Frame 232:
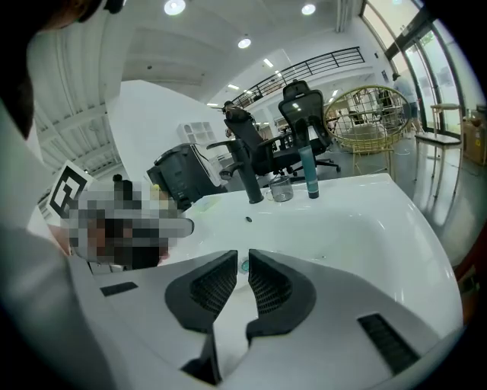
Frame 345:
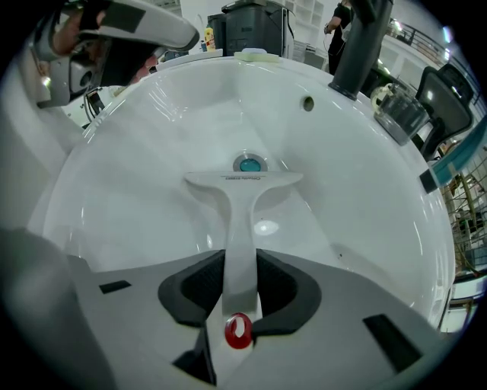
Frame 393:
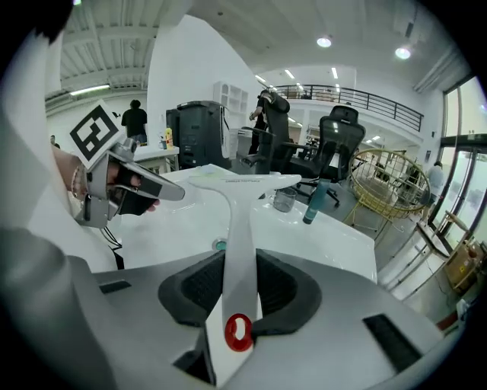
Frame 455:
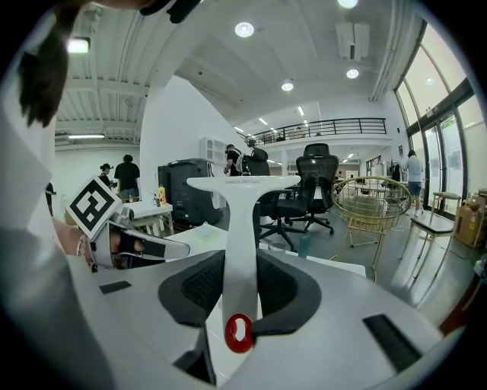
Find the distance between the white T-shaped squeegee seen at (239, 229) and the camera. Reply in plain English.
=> The white T-shaped squeegee seen at (239, 229) is at a depth of 10.2 centimetres.
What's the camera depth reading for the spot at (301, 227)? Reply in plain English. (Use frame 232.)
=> The camera sees the spot at (301, 227) at a depth of 21.9 centimetres.
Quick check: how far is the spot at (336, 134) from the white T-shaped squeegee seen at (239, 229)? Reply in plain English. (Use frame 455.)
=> The spot at (336, 134) and the white T-shaped squeegee seen at (239, 229) are 590.4 centimetres apart.
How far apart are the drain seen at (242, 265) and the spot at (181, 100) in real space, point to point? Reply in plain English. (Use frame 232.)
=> Straight-line distance, the drain seen at (242, 265) to the spot at (181, 100): 401.7 centimetres.
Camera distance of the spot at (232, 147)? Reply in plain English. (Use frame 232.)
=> The camera sees the spot at (232, 147) at a depth of 27.7 centimetres.
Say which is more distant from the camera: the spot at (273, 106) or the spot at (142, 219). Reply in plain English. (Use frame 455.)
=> For the spot at (273, 106) versus the spot at (142, 219), the deeper object is the spot at (273, 106).
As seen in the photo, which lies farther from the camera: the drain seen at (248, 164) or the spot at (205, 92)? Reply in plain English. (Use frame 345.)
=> Between the drain seen at (248, 164) and the spot at (205, 92), the object deeper in the scene is the spot at (205, 92).
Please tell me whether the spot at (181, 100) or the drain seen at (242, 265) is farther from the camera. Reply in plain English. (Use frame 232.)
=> As for the spot at (181, 100) and the drain seen at (242, 265), the farther away is the spot at (181, 100).
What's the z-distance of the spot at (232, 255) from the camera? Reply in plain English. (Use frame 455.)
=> The camera is separated from the spot at (232, 255) by 9.3 centimetres.
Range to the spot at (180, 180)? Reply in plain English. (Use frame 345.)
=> Relative to the camera, the spot at (180, 180) sits at a depth of 17.6 centimetres.
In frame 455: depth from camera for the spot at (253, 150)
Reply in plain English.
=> The spot at (253, 150) has a depth from the camera of 127.8 centimetres.
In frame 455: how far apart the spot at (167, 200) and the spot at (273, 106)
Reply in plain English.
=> The straight-line distance between the spot at (167, 200) and the spot at (273, 106) is 600.4 centimetres.
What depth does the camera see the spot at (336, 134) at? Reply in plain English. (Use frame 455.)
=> The z-distance from the camera to the spot at (336, 134) is 374.3 centimetres.
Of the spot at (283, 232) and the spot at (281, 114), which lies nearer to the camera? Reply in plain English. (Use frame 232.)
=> Of the spot at (283, 232) and the spot at (281, 114), the shallower in depth is the spot at (283, 232).
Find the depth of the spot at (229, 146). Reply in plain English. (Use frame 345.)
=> The spot at (229, 146) appears at a camera distance of 20.5 centimetres.
